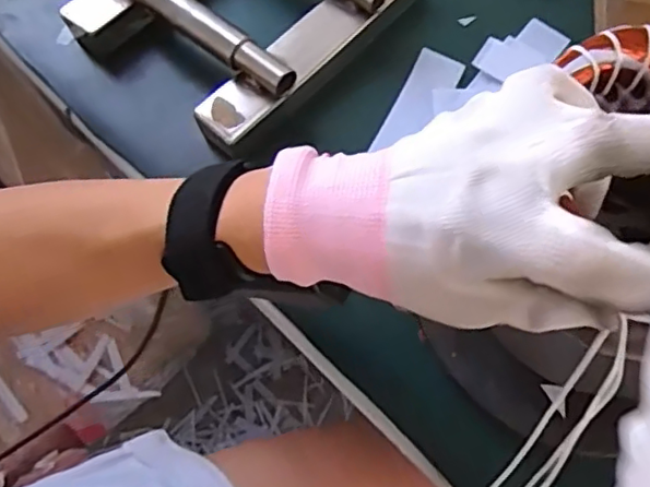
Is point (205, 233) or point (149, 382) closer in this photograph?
point (205, 233)

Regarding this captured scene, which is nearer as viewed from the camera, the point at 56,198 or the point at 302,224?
the point at 302,224

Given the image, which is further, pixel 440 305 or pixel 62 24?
pixel 62 24

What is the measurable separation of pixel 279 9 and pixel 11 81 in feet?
1.78

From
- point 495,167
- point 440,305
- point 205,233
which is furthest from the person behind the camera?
point 205,233

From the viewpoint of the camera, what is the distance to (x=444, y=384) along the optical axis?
0.37m

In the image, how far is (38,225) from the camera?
0.31 metres

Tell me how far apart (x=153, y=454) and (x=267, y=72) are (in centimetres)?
34.0

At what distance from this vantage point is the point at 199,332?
0.87m

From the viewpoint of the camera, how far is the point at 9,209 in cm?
32.7

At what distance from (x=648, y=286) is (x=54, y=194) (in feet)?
0.86

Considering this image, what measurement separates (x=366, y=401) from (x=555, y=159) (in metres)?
0.21

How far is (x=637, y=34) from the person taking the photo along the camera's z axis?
0.867 feet

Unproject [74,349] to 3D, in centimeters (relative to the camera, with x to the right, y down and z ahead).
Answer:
(-31.2, 13.1, 87.8)

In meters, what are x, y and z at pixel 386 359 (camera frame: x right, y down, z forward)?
(0.035, 0.064, 0.372)

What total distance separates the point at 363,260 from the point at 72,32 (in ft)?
1.11

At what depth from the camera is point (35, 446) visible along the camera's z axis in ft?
2.03

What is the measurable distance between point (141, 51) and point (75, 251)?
22.9cm

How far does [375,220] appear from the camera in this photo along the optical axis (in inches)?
9.53

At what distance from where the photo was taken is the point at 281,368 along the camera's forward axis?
109.6cm

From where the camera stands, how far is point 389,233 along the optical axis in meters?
0.24

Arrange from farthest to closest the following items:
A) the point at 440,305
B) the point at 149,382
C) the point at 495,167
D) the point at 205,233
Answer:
the point at 149,382 → the point at 205,233 → the point at 440,305 → the point at 495,167

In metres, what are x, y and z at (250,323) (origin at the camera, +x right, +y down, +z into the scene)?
(-0.119, 0.129, 1.112)
